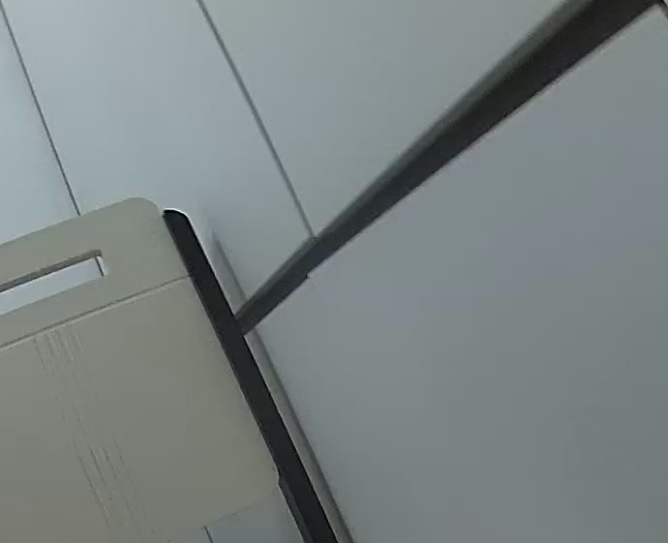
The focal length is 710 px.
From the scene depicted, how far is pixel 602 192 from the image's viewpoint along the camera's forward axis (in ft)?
0.968

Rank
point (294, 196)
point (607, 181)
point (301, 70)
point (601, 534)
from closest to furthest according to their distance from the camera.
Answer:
1. point (607, 181)
2. point (601, 534)
3. point (301, 70)
4. point (294, 196)

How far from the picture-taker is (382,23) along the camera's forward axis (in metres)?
0.391

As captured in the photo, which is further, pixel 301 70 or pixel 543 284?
pixel 301 70

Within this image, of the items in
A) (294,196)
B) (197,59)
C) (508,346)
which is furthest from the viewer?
(197,59)

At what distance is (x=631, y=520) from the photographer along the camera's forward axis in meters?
0.317

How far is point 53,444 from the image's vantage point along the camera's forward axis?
0.613m

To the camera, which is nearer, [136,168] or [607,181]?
[607,181]

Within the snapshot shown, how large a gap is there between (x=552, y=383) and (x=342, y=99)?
22.0 centimetres

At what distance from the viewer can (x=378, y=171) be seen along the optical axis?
17.43 inches

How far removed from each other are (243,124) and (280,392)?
26.5 centimetres

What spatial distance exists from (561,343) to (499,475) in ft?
0.369

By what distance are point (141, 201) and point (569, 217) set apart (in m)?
0.530

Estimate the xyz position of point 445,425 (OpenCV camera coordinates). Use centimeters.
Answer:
(7.3, 9.6, 45.1)

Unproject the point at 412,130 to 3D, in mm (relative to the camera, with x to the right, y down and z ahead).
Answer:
(45, -79, 399)

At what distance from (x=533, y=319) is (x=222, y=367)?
0.403 m

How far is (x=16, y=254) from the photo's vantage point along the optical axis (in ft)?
2.229

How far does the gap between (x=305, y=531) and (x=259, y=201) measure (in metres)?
0.310

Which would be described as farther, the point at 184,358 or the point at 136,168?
the point at 136,168

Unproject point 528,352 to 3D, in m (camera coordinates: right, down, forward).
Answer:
(0.101, 0.039, 0.363)

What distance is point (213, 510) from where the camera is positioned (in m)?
0.633

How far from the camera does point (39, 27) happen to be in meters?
1.298

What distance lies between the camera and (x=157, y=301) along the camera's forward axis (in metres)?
0.699
